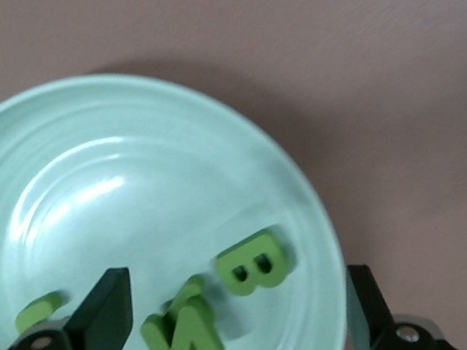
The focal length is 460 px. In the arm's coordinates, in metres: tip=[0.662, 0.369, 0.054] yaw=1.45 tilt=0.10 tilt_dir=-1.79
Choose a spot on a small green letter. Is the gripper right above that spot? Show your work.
Small green letter: at (256, 262)
Spot straight below the gripper: (255, 233)
Offset right in the image ≈ 0.001 m
Offset up in the image ≈ -0.013 m
Image right, in the arm's axes = (cos(yaw), sin(yaw)) = (cos(1.45), sin(1.45)) = (0.121, 0.993)
Image up, in the arm's axes = (-sin(yaw), cos(yaw)) = (-0.993, 0.121)
Move = offset right × image right + offset up × image up = 0.001 × (0.121, 0.993) + (-0.013) × (-0.993, 0.121) = (0.013, -0.001) m
Goal = tip + move = (0.662, 0.369) + (0.013, -0.001) = (0.675, 0.368) m
Length of the move = √(0.013² + (-0.001)²) = 0.013 m
Lined up (within 0.02 m)? 0.013 < 0.02, so yes
